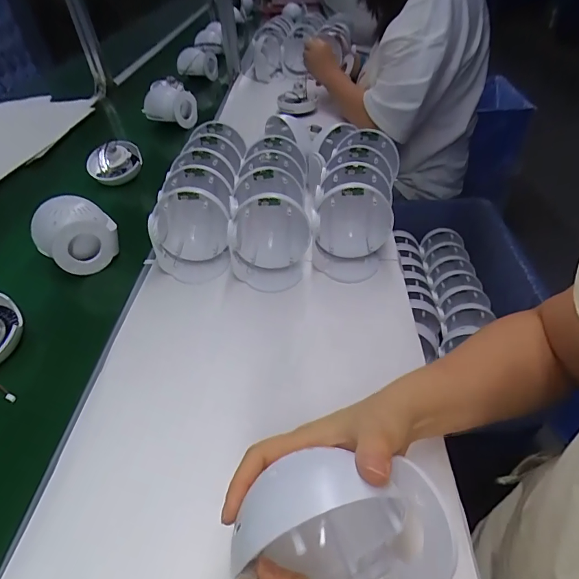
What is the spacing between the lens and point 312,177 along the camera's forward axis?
0.714 m

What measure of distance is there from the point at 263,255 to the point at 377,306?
0.179m

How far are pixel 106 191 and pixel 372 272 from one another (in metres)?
0.578

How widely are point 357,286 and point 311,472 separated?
35.5 cm

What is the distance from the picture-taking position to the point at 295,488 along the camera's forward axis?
0.722ft

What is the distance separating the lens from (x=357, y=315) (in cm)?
52.0

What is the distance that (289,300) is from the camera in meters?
0.553

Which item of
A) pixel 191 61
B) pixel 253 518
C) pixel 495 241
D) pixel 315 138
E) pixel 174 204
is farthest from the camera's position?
pixel 191 61

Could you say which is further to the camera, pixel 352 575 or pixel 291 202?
pixel 291 202

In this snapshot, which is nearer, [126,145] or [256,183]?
[256,183]

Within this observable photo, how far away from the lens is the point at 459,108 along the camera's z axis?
80.5 cm

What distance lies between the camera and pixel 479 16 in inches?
23.43

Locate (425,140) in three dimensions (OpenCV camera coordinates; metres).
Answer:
(0.298, -0.327, 0.870)

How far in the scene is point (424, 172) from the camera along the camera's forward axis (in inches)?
37.69

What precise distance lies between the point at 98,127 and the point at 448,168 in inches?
38.57

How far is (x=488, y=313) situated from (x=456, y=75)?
44.2 centimetres

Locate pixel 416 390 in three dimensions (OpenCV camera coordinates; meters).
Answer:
(0.105, 0.083, 0.327)

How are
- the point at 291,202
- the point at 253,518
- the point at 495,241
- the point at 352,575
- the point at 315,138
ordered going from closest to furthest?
1. the point at 253,518
2. the point at 352,575
3. the point at 291,202
4. the point at 315,138
5. the point at 495,241

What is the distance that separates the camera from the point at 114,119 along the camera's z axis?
1.275 m

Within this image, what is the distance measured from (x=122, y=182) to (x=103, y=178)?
0.117ft

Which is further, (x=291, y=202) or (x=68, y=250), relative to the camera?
(x=68, y=250)

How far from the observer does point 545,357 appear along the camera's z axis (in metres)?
0.360

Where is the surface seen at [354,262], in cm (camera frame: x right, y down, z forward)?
(9.6, -4.0, 58.8)
